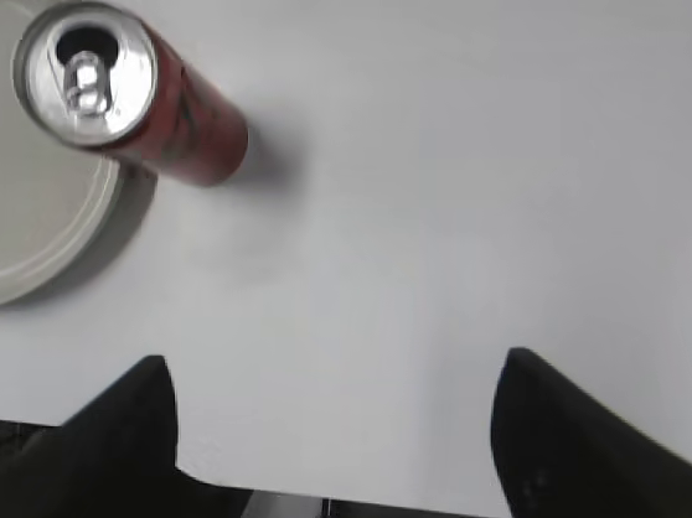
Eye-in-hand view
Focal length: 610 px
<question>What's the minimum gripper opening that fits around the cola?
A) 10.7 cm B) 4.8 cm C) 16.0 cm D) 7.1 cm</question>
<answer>B</answer>
